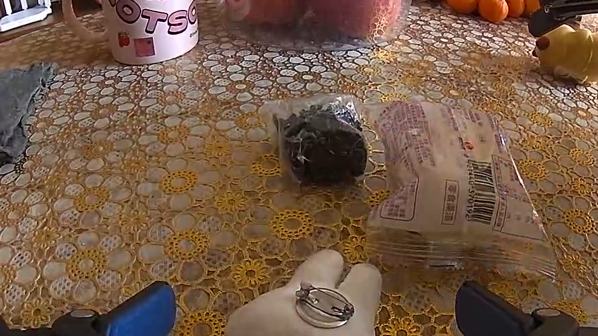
- If you removed whichever of the sealed snack packet at (457, 182) or the metal pin is further right in the image, which would remain?
- The metal pin.
- If an outpainting tool extended the scene outward past the sealed snack packet at (457, 182), away from the metal pin, which border would grow, right or left?
- Right.
- After mirroring the image horizontally, which of the two has the smaller x coordinate, the pink strawberry mug or the cream plush brooch?
- The cream plush brooch.
- After a left-right flip of the image, is the cream plush brooch to the left or right of the pink strawberry mug?
- Left.
- If a grayscale depth render shows close things white and distant things black, which would be blacker, the pink strawberry mug or the sealed snack packet at (457, 182)?
- The pink strawberry mug.
- If the camera faces along -z, as in OpenGL, which would have the larger z coordinate, the pink strawberry mug or the cream plush brooch?
- The cream plush brooch.
